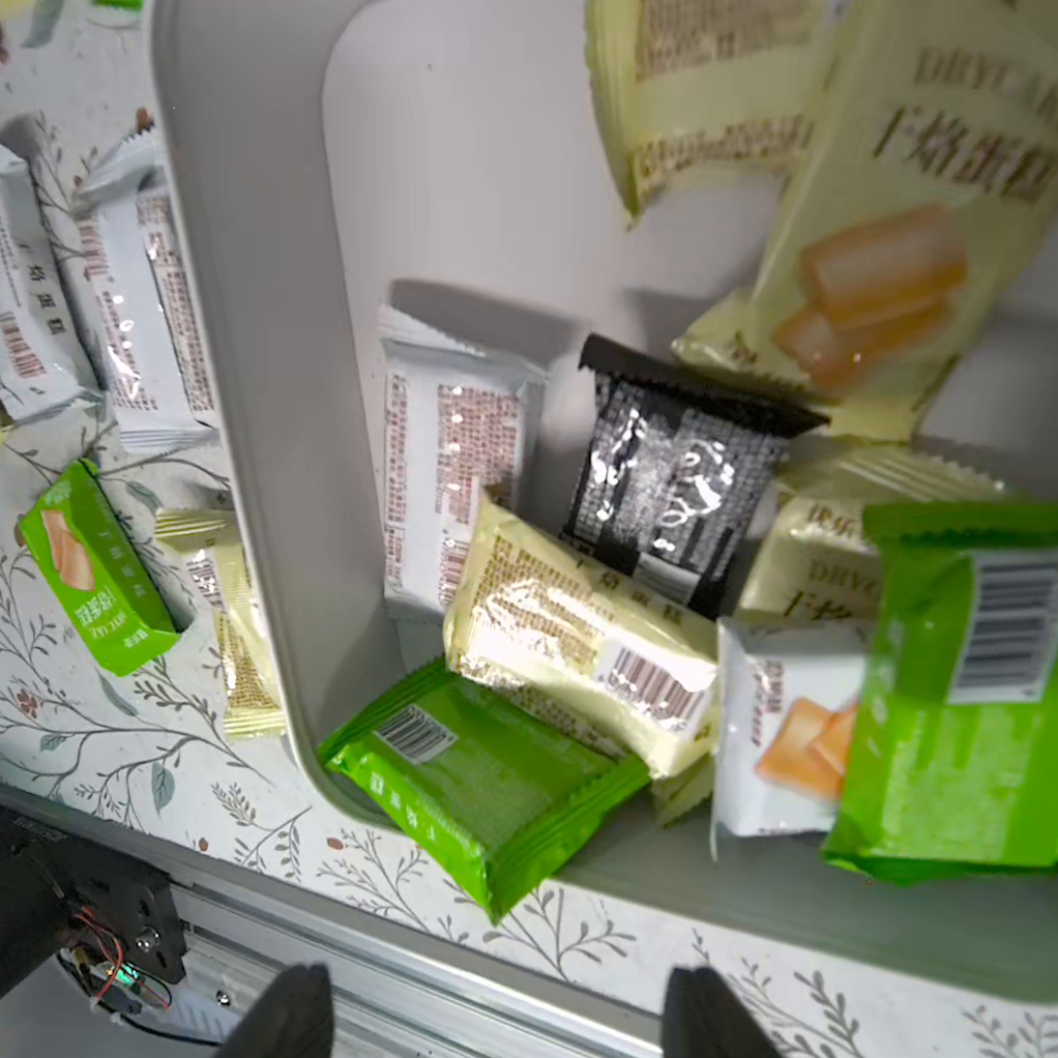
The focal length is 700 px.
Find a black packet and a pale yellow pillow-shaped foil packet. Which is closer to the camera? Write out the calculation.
Black packet: pixel (689, 440), depth ~ 14.9 cm
Pale yellow pillow-shaped foil packet: pixel (979, 94), depth ~ 10.5 cm
Depths: 10.5 < 14.9
Closer: pale yellow pillow-shaped foil packet
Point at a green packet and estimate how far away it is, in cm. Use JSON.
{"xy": [475, 776], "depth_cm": 17.1}
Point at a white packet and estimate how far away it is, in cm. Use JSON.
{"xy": [462, 397], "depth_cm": 17.6}
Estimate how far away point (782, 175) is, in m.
0.132
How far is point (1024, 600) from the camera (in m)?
0.108
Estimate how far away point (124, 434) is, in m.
0.246
